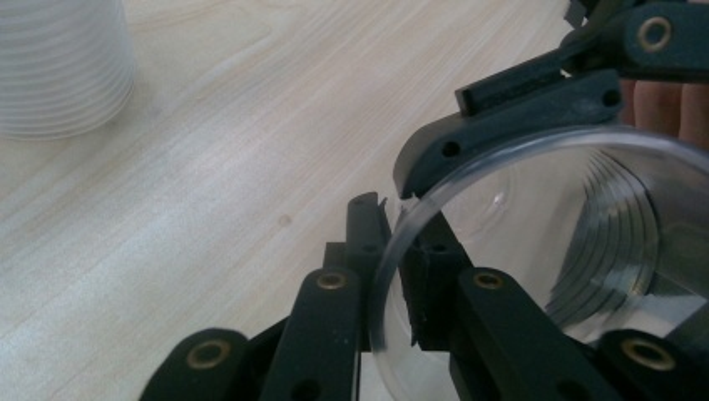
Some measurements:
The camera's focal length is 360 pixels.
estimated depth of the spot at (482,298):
64 mm
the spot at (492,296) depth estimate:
65 mm
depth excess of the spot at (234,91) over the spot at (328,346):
128 mm
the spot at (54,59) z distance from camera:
114 mm
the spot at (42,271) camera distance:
128 mm
